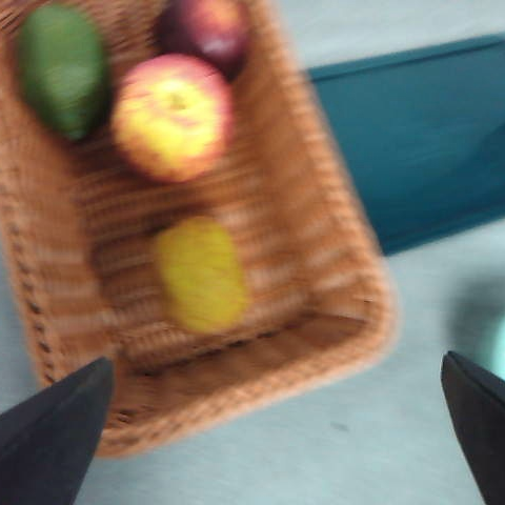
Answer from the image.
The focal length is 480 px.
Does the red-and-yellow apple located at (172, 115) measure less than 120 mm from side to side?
Yes.
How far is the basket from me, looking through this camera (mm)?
It's 310 mm away.
